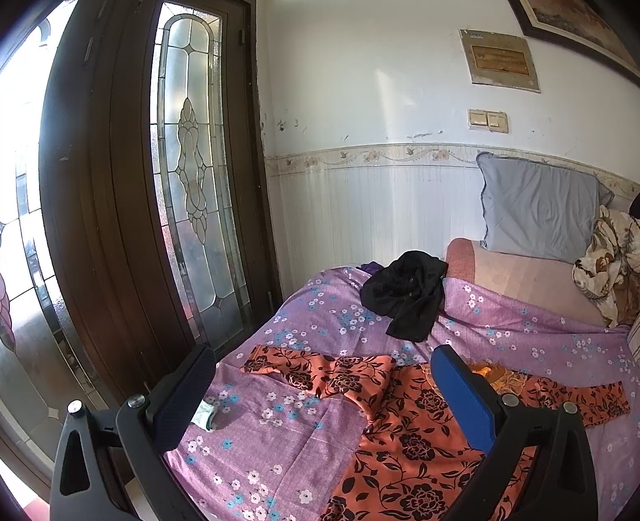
- Tell me the distance from the viewpoint to the point at 130,139.
- 59.0 centimetres
- From this vantage point, how far off is the point at 320,97?
- 102.9 centimetres
- what depth is the point at 210,212 at
- 97.6 centimetres
